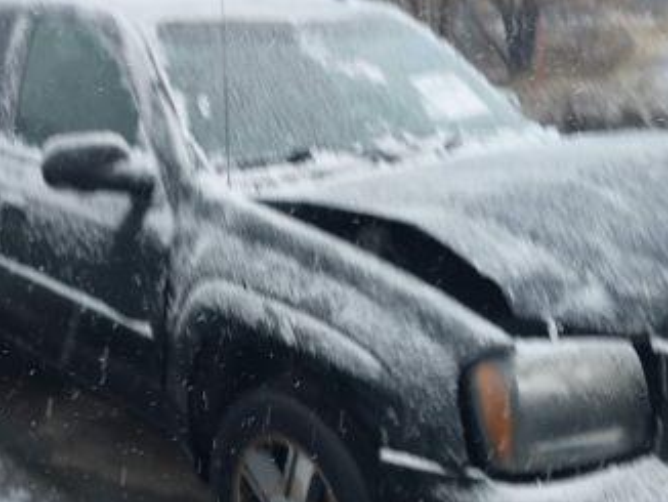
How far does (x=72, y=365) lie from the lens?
380 centimetres

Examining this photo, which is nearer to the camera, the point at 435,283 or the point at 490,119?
the point at 435,283

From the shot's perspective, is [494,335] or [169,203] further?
[169,203]

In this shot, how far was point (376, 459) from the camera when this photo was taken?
100 inches

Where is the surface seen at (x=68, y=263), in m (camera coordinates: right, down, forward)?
(-0.95, 0.04, 3.64)

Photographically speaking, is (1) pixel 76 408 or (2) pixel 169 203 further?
(1) pixel 76 408

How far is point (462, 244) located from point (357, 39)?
1.71m

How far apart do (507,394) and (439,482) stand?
0.85 feet

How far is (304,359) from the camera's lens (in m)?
2.67

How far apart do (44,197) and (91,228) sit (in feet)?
1.13

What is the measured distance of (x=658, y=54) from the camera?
31.2ft

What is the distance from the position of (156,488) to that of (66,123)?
1.44 m

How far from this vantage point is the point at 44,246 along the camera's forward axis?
376cm

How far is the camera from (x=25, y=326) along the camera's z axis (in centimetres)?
403

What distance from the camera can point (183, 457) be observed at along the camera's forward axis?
4237 millimetres

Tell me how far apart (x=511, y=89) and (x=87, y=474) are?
7519mm

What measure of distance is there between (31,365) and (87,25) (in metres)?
2.21

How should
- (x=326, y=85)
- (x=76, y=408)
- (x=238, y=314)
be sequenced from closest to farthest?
1. (x=238, y=314)
2. (x=326, y=85)
3. (x=76, y=408)

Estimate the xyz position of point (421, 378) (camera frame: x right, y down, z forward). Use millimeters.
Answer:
(202, 297, 2444)

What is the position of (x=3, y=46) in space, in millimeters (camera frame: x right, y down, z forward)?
(-1357, -841, 4148)

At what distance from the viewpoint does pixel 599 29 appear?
10281 millimetres

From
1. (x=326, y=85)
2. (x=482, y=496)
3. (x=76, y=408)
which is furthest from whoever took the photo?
(x=76, y=408)

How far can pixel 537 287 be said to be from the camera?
98.3 inches
